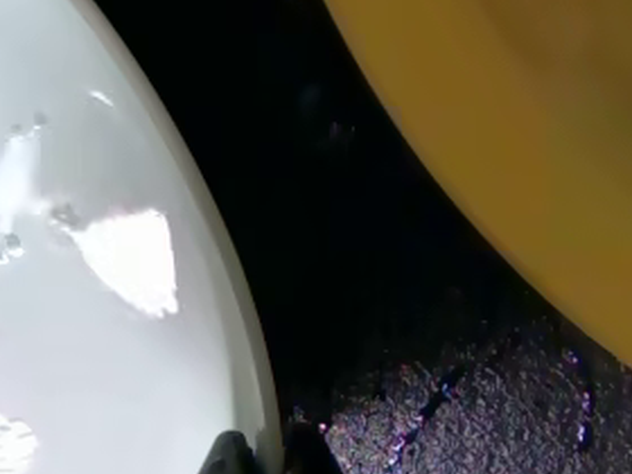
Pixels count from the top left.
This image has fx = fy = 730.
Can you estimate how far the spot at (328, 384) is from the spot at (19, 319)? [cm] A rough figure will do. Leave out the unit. 4
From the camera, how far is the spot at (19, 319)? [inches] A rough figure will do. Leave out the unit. 4
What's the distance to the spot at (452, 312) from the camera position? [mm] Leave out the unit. 98
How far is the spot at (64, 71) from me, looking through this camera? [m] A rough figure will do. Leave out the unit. 0.08
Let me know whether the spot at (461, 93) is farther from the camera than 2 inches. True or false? True.
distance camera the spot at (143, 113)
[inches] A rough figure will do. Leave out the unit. 3
